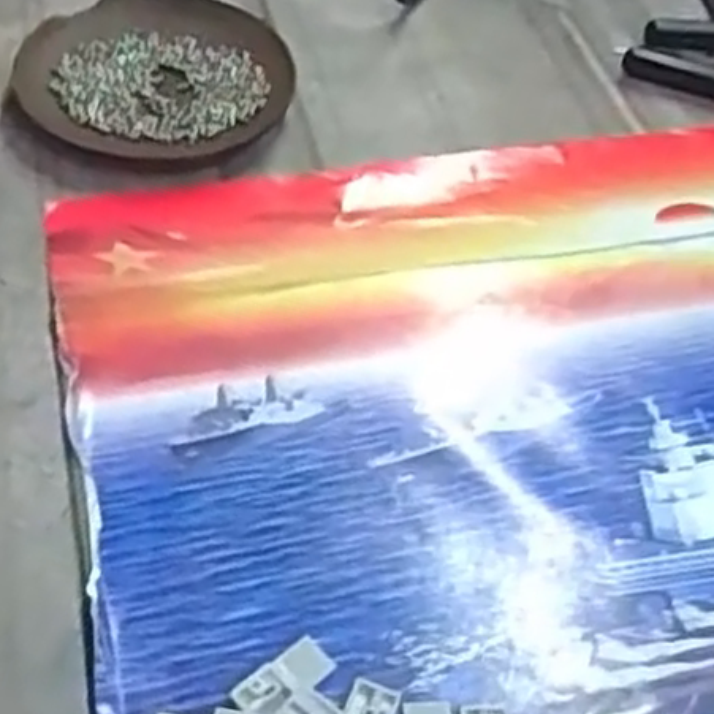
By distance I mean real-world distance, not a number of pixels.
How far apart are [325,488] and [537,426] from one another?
0.079 m

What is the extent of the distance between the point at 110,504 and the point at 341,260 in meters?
0.132

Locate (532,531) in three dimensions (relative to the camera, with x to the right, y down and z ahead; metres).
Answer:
(0.056, 0.056, 0.350)

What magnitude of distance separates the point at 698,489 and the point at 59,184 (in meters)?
0.274

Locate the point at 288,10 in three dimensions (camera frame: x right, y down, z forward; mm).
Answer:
(-34, -172, 538)

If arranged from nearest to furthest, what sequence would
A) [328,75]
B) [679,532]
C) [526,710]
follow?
[526,710]
[679,532]
[328,75]

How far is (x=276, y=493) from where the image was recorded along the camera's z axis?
1.153ft

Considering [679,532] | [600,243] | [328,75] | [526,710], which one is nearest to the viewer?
[526,710]

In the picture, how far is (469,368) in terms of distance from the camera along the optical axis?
1.273ft

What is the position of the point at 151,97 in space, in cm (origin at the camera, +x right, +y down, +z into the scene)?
(-8.9, -11.2, 47.0)

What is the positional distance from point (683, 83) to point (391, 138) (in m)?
0.151

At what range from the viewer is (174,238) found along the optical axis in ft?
1.379

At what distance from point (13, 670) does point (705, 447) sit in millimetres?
232

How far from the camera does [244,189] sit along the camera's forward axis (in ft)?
1.457

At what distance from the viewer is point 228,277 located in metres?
0.408

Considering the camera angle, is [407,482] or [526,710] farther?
[407,482]

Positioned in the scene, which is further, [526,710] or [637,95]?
[637,95]

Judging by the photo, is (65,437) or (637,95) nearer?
(65,437)

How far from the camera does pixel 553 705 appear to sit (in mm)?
311

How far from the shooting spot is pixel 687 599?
336mm

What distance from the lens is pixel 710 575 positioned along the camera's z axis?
1.123ft

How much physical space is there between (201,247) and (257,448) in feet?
0.313

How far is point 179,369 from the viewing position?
0.381 metres
